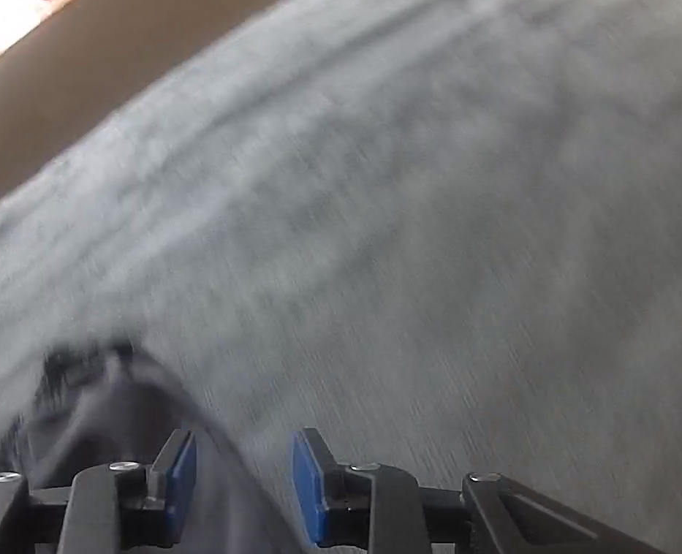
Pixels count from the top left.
What distance is there between the spot at [228, 370] and the spot at [585, 157]?
[A] 27.9 cm [B] 125.4 cm [C] 13.1 cm [D] 59.1 cm
[A] 27.9 cm
Which is nearest the camera out of the spot at [264, 513] and the spot at [585, 157]?
[A] the spot at [585, 157] [B] the spot at [264, 513]
[B] the spot at [264, 513]
Please give distance of the spot at [264, 513] from the spot at [315, 175].
[A] 26.7 cm [B] 54.6 cm
[A] 26.7 cm
What depth does the camera see the spot at [152, 338] at?
[A] 38.0 cm [B] 55.3 cm [C] 26.1 cm [D] 80.4 cm
[A] 38.0 cm
Camera-to-spot at [228, 370] range?
[A] 18.3 cm [B] 33.7 cm
[B] 33.7 cm
